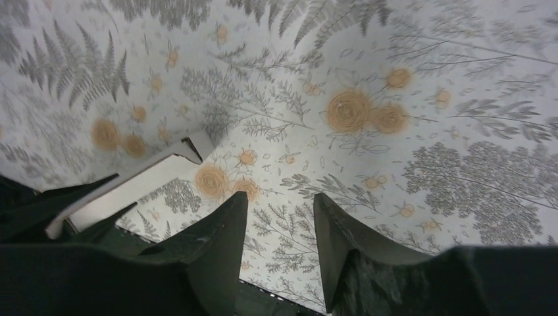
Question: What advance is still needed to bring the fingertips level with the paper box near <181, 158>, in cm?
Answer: Something like 7.3 cm.

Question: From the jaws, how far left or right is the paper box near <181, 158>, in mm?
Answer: About 83 mm to the left.

